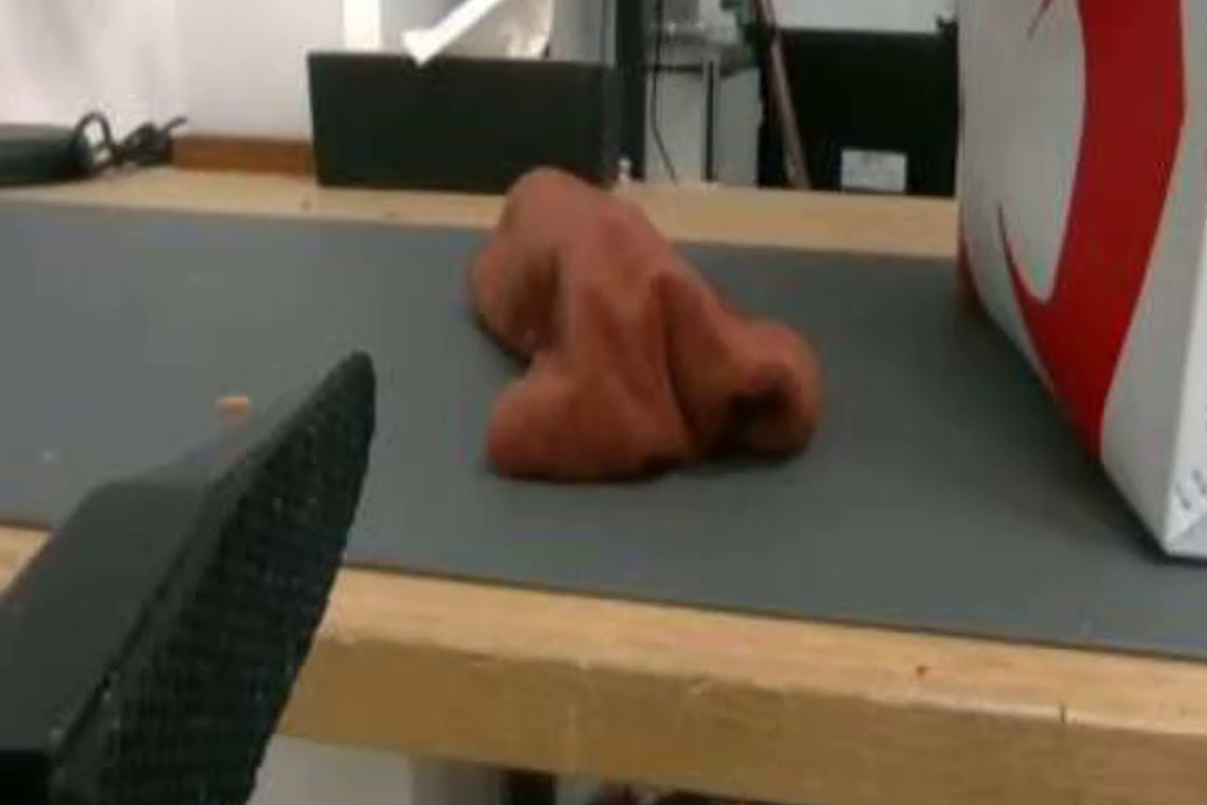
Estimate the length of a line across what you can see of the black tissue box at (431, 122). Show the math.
Physical span: about 23.8 cm
Opposite edges: (311, 117), (614, 130)
Span in pixels = sqrt((614 - 311)^2 + (130 - 117)^2) = 303 px
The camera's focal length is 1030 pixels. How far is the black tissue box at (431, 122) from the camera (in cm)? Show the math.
Depth = focal length * physical span / span in pixels = 1030 * 23.8 / 303 = 80.9 cm
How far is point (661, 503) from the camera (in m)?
0.293
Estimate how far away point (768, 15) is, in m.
2.760
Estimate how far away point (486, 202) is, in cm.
77.4
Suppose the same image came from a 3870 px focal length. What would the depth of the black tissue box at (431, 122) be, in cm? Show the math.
Depth = focal length * physical span / span in pixels = 3870 * 23.8 / 303 = 304.0 cm
